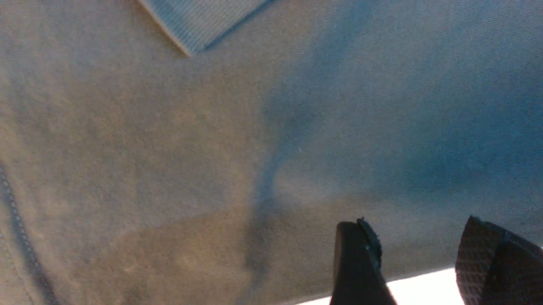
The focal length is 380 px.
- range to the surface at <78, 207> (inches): 5.3
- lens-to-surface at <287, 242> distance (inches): 6.4
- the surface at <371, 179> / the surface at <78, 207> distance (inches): 4.5
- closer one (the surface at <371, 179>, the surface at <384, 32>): surface at <384, 32>
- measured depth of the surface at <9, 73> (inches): 4.6
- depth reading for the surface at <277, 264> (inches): 6.5
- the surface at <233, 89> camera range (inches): 5.3
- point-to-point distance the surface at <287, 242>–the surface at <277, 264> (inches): 0.4
